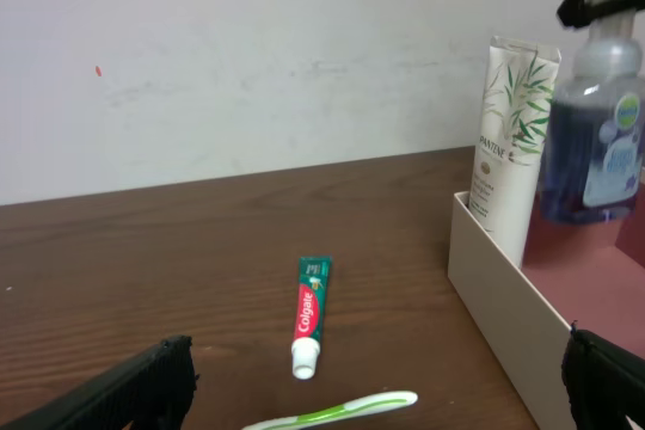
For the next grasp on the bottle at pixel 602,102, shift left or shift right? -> Aligning the TCP with the bottle at pixel 602,102 requires a shift to the right.
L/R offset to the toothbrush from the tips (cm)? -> The lateral shift required before the jaws line up with the toothbrush is 0.8 cm right.
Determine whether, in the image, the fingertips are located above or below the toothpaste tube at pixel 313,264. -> The fingertips appear below the toothpaste tube at pixel 313,264 in the image.
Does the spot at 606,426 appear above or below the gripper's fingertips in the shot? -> In the shot, the spot at 606,426 is below the gripper's fingertips.
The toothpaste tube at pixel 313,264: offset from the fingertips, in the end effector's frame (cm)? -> The hand-frame displacement from the fingertips to the toothpaste tube at pixel 313,264 is 5.8 cm left, 14.2 cm down and 25.6 cm forward.
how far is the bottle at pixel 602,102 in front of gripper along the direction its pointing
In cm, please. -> Along where the gripper points, the separation between its tips and the bottle at pixel 602,102 is 18.9 cm.
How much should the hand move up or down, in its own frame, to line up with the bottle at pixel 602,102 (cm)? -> In the end effector frame, the vertical misalignment between the approach axis and the bottle at pixel 602,102 is 2.8 cm up.
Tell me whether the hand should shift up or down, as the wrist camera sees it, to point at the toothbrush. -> To point right at the toothbrush, the image-frame shift for the gripper is down.
